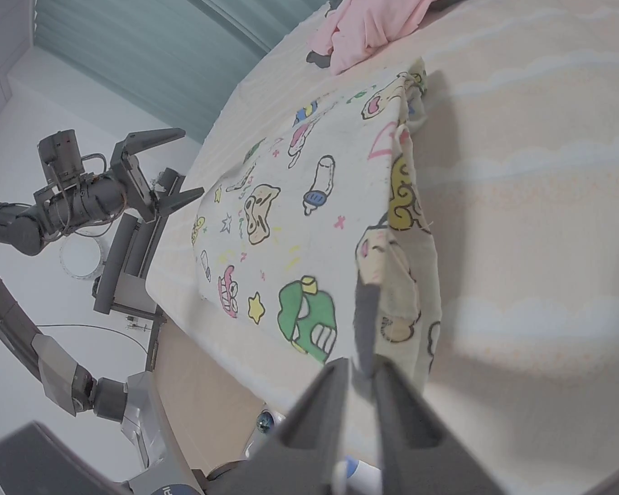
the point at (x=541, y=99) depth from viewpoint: 8.0 centimeters
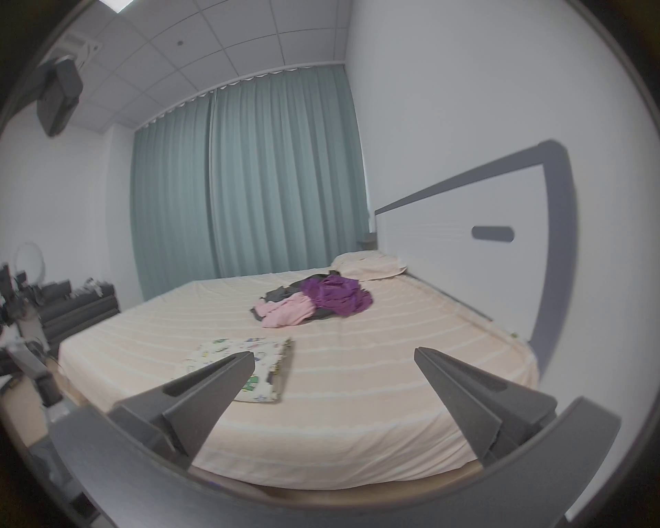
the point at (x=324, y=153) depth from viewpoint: 175.1 centimeters
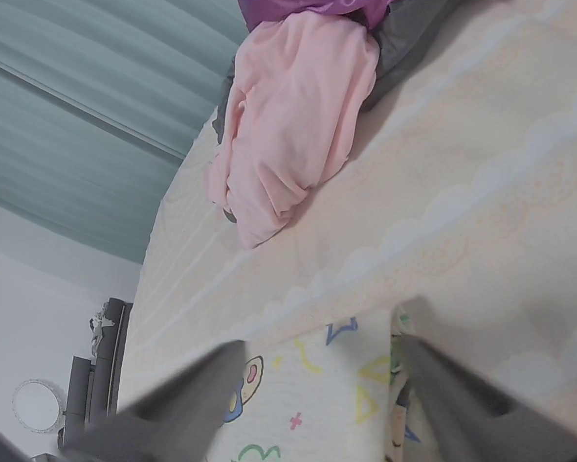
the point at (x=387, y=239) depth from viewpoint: 13.0 centimeters
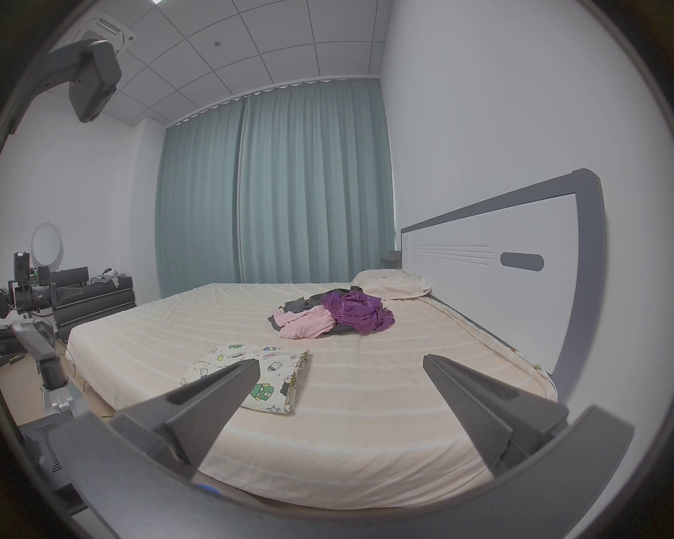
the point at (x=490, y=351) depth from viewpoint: 41.5 centimeters
